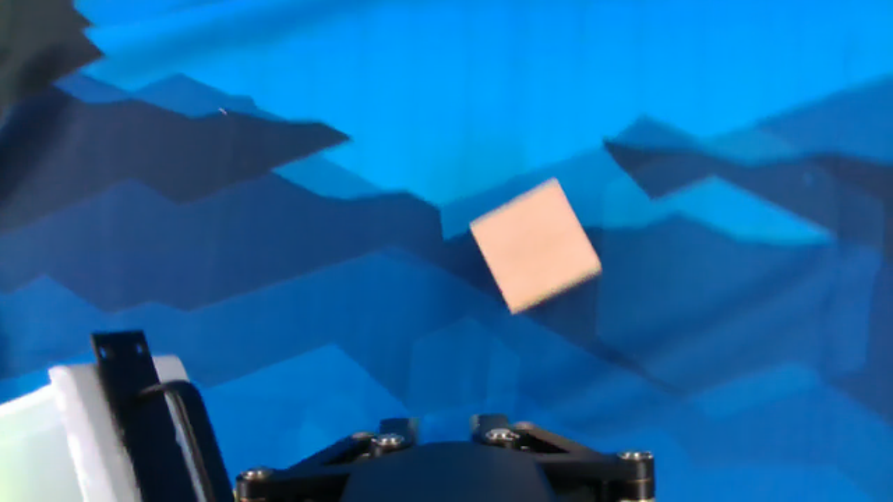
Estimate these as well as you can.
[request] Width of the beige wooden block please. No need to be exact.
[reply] approx. 6 cm
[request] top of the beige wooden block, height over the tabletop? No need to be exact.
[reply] approx. 6 cm
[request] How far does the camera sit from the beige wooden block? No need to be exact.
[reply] approx. 38 cm
